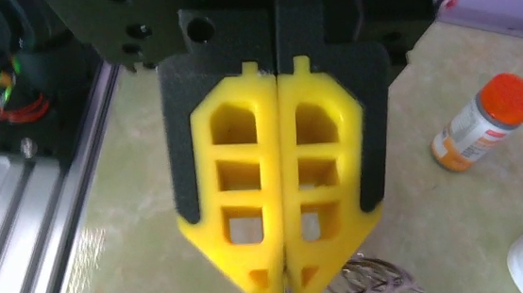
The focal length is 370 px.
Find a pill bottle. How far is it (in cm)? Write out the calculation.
Location: (507, 102)
Edges: (466, 105), (502, 140)
Size in pixels = sqrt((502 - 466)^2 + (140 - 105)^2) = 50 px
Physical size: about 5.0 cm
Distance = focal length * physical size / size in pixels = 370 * 5.0 / 50 = 37.0 cm
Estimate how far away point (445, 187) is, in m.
0.418
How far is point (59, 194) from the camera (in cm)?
32.9
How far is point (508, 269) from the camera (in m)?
0.383
